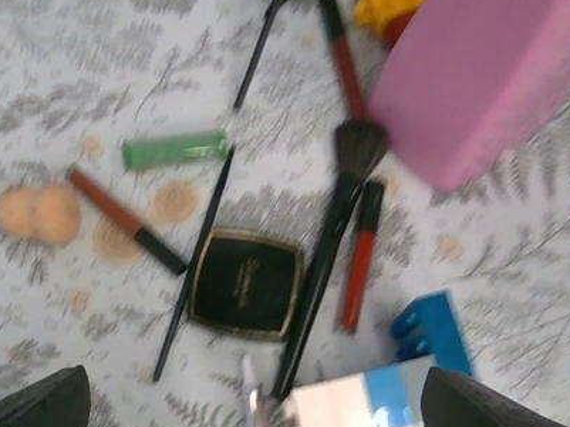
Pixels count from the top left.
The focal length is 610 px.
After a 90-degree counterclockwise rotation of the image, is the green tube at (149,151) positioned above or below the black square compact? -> below
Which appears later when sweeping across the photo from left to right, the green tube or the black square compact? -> the black square compact
